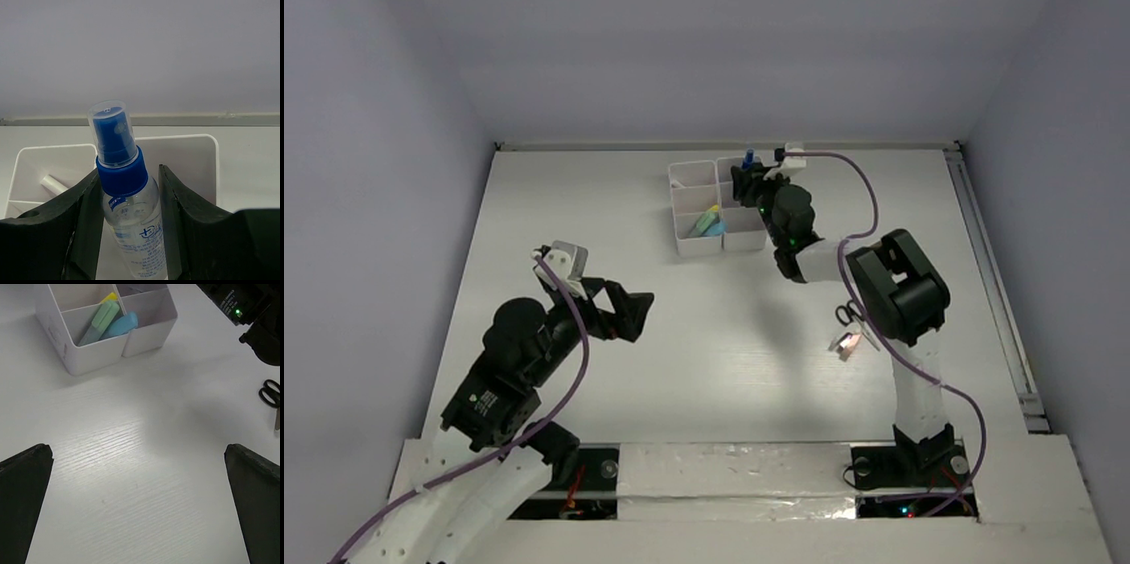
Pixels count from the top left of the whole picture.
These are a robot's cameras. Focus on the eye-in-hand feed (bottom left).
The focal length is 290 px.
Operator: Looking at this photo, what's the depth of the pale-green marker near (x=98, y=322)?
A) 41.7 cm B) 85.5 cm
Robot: A)
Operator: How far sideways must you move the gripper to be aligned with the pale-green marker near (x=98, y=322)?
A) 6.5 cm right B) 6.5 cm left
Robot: B)
